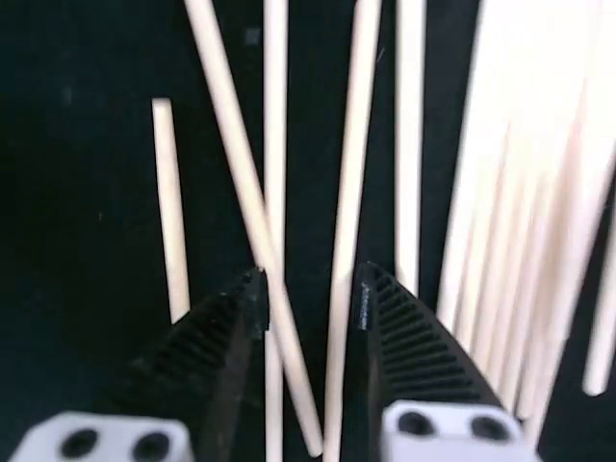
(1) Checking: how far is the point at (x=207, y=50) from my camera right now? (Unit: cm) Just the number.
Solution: 11
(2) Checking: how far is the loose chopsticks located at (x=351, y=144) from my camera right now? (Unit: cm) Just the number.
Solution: 12
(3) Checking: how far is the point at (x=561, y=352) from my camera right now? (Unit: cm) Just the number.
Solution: 15
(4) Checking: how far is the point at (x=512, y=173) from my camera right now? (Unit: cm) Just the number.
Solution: 13
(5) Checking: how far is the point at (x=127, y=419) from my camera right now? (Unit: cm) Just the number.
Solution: 8
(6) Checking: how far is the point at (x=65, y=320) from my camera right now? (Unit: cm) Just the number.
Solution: 14
